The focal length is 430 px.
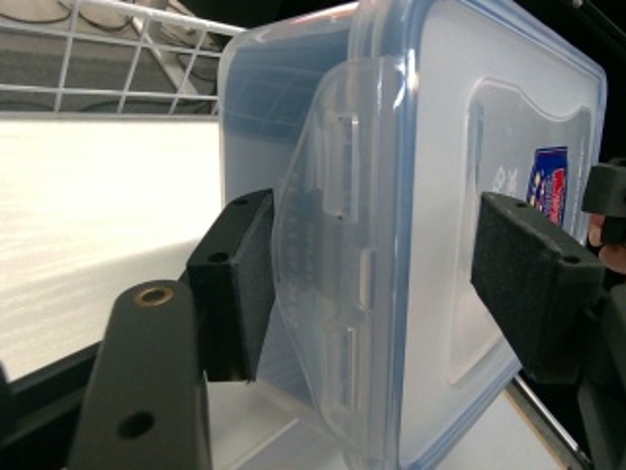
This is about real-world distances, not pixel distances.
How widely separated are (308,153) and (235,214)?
0.02m

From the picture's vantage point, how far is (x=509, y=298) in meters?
0.09

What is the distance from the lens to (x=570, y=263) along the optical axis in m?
0.07

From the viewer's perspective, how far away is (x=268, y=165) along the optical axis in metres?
0.13

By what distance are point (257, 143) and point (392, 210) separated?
5.4cm

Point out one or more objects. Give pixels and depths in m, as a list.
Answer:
- container [374,196]: 0.097 m

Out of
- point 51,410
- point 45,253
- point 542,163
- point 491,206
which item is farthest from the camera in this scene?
point 45,253

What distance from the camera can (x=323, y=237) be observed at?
0.361ft

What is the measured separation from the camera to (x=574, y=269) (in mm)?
71

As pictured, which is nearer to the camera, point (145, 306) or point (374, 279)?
point (145, 306)

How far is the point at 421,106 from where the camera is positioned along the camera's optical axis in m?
0.10

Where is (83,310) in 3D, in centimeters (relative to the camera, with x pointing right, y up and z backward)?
(-16.5, -5.5, -32.1)

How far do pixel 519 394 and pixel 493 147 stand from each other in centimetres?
49.3

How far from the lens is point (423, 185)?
0.364 feet

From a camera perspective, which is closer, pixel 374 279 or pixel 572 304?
pixel 572 304

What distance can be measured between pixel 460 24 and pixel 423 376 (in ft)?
0.35

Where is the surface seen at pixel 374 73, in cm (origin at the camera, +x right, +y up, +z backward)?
(1.4, 3.5, -9.1)

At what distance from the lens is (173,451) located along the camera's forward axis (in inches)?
1.96
